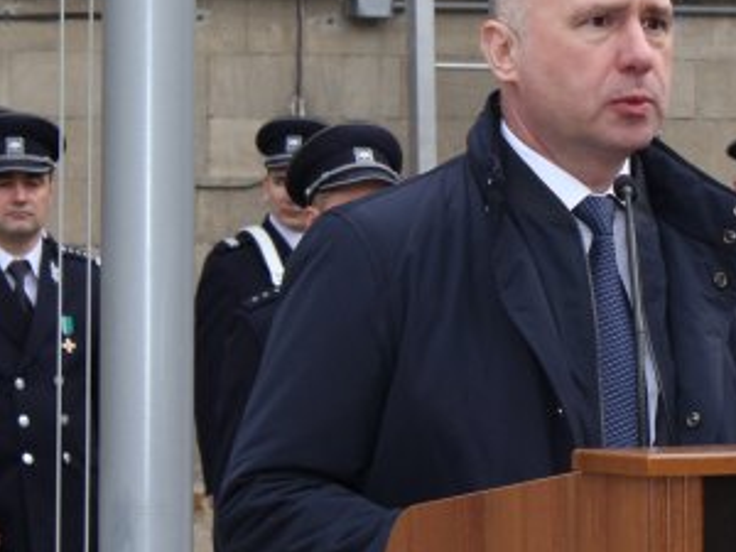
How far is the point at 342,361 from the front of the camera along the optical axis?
23.1 feet

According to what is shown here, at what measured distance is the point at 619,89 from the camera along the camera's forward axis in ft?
22.8

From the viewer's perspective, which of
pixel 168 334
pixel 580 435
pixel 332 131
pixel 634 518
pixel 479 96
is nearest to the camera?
pixel 634 518

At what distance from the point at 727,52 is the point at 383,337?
2015 centimetres

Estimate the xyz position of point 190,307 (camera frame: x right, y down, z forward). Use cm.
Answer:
(-28, 5, 963)

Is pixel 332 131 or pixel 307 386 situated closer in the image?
pixel 307 386

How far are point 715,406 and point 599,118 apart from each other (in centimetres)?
38

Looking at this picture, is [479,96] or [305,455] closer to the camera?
[305,455]

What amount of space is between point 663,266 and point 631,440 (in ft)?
0.87

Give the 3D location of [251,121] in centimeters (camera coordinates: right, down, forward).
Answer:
(-49, -65, 2571)

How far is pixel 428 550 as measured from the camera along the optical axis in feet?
21.2

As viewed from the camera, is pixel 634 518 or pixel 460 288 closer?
pixel 634 518

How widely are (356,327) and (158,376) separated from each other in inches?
98.5

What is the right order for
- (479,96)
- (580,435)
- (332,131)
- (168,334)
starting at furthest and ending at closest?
(479,96), (332,131), (168,334), (580,435)

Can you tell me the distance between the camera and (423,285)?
7.10m

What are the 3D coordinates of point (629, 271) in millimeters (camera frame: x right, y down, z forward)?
(304, -6, 7124)

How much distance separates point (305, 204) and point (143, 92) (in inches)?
271

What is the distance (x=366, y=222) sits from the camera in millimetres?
7182

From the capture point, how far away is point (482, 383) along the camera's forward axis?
7011 millimetres

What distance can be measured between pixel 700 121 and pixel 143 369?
1760 centimetres

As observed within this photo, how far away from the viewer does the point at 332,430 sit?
23.0ft

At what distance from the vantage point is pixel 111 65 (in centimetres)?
965

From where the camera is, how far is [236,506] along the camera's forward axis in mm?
7088
